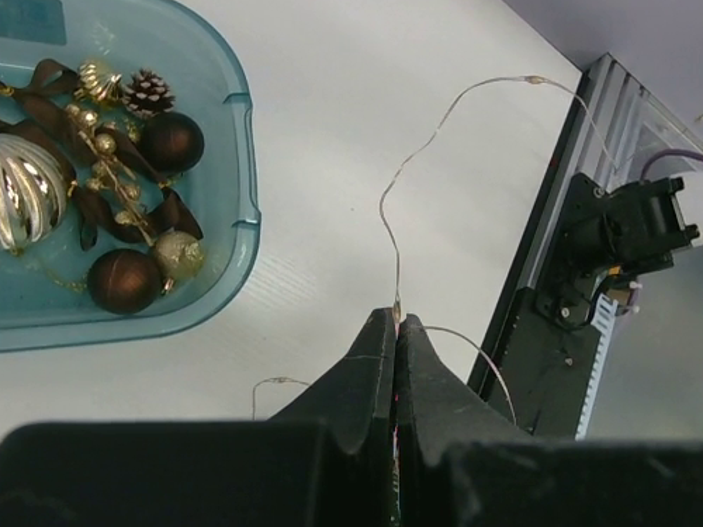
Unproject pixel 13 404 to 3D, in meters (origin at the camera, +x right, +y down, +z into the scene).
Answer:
(-0.228, 0.095, 0.386)

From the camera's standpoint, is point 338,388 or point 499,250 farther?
point 499,250

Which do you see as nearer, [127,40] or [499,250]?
[127,40]

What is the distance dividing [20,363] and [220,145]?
0.207m

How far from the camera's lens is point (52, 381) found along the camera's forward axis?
398 mm

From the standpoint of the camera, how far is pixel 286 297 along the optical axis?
480 millimetres

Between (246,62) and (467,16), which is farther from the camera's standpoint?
(467,16)

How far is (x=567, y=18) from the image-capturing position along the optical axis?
730 mm

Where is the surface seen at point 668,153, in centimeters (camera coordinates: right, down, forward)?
(45.5, -15.7, 75.0)

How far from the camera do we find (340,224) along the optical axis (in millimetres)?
518

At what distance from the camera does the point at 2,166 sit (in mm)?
348

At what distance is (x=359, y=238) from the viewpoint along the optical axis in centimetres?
52.3

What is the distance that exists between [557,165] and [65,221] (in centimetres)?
53.4

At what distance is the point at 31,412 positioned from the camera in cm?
38.9

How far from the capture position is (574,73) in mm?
711

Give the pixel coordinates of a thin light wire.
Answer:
(397,269)

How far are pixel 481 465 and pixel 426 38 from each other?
2.124 feet

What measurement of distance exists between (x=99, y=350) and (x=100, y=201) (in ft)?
0.366
